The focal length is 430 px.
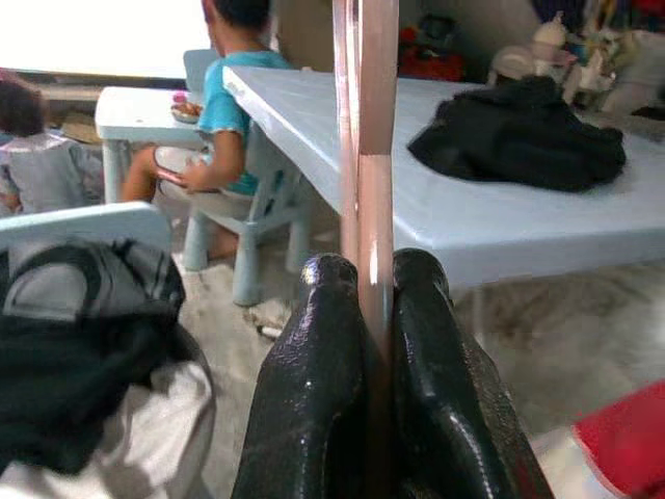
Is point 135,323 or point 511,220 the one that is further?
point 511,220

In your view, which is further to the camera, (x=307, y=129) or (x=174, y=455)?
(x=307, y=129)

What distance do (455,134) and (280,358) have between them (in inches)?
18.17

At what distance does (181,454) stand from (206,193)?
37.33 inches

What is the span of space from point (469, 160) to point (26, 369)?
0.41 meters

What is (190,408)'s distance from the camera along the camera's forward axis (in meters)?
0.32

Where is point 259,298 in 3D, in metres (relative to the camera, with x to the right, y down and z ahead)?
(-0.241, 0.167, 1.347)

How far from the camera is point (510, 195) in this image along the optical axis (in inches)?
16.73

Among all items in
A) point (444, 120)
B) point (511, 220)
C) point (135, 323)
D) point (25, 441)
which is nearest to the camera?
point (25, 441)

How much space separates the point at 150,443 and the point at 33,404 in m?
0.09

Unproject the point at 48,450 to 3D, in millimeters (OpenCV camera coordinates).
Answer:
(-161, 115, 236)

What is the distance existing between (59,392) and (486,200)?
36.7 centimetres

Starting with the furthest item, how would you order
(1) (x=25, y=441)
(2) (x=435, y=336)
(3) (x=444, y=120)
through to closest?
(3) (x=444, y=120) > (1) (x=25, y=441) > (2) (x=435, y=336)

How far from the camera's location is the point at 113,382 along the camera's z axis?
25.6 centimetres

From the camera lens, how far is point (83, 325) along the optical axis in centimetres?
25.5

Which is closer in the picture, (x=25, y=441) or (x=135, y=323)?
(x=25, y=441)

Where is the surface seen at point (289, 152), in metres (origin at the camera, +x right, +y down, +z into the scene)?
(-0.063, -0.130, 0.584)

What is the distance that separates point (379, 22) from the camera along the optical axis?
0.272 feet

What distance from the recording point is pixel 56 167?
139.9cm

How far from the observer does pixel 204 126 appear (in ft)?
3.25

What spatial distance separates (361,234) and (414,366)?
3.4 cm

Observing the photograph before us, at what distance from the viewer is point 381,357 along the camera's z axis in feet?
0.24

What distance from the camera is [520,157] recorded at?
1.502ft
